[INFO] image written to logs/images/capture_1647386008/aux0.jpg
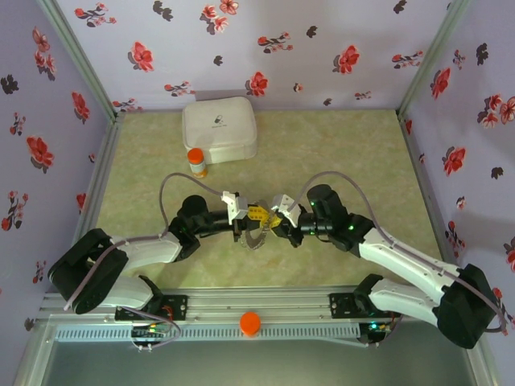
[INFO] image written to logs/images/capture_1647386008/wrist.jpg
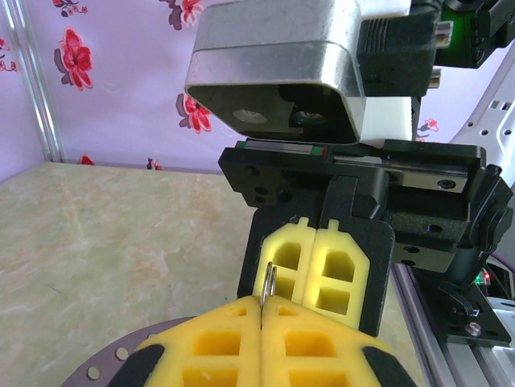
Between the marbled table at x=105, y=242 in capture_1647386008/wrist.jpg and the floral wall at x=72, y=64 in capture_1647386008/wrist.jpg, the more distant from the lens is the floral wall.
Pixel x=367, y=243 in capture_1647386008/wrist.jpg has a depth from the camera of 106 mm.
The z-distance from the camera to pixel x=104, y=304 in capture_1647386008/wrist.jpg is 348 mm.
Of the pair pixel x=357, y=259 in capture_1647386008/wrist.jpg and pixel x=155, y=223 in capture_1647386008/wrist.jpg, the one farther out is pixel x=155, y=223 in capture_1647386008/wrist.jpg.
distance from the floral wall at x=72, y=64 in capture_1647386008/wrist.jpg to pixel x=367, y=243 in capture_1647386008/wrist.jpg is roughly 771 mm
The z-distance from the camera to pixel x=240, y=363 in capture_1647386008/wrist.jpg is 59 mm.
